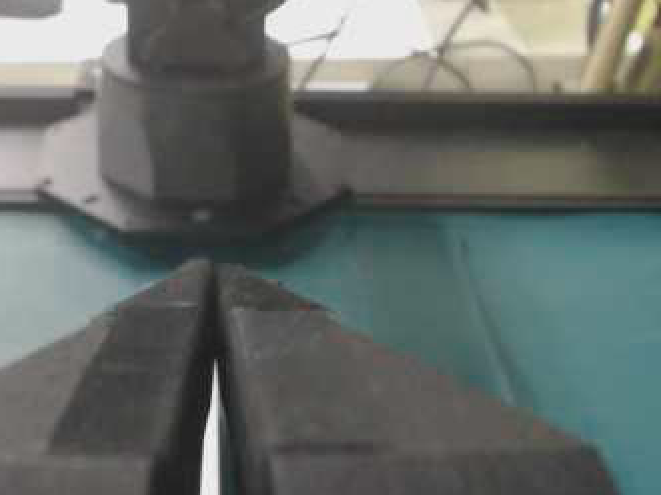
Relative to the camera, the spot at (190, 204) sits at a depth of 76.8cm.
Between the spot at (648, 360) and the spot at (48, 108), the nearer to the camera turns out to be the spot at (648, 360).
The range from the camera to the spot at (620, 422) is 63.7cm.
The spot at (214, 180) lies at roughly 76.3cm from the camera.
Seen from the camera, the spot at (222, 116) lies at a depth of 74.3cm.
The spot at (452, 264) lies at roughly 75.6cm from the camera.
